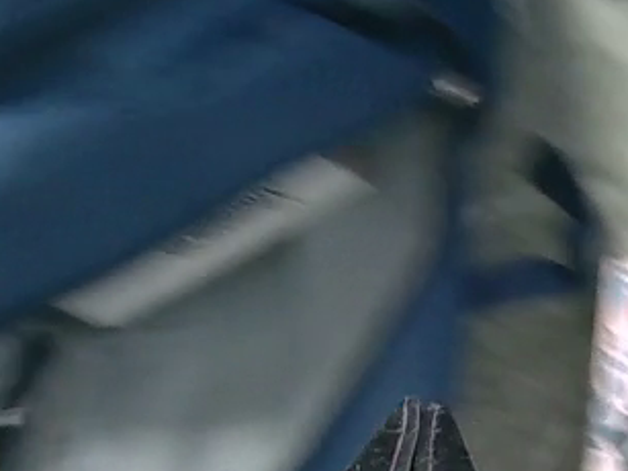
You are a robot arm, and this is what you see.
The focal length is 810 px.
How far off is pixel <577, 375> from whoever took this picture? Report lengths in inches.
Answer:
About 15.7 in.
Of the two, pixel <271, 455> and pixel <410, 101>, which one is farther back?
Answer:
Pixel <271, 455>.
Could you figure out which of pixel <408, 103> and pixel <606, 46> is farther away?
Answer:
Pixel <606, 46>.
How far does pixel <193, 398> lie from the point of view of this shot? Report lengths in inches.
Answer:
About 17.9 in.
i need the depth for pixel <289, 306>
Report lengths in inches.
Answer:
About 17.4 in.
